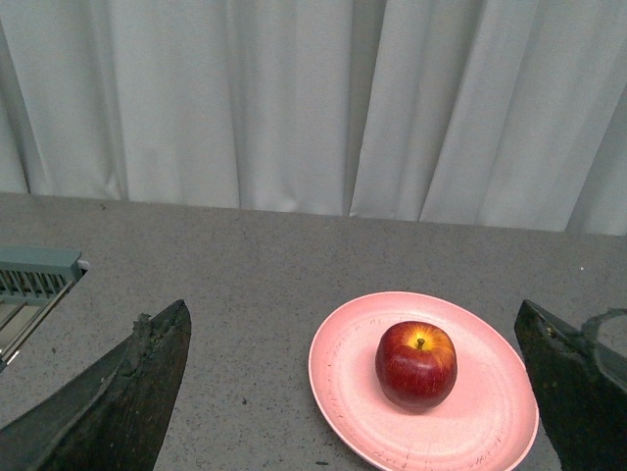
the apple at (416,366) grip opening: 2.9 inches.
larger camera distance the grey ribbed fixture at (29,288) or the apple at (416,366): The grey ribbed fixture.
line length the grey ribbed fixture at (29,288) to the apple at (416,366): 22.3 inches.
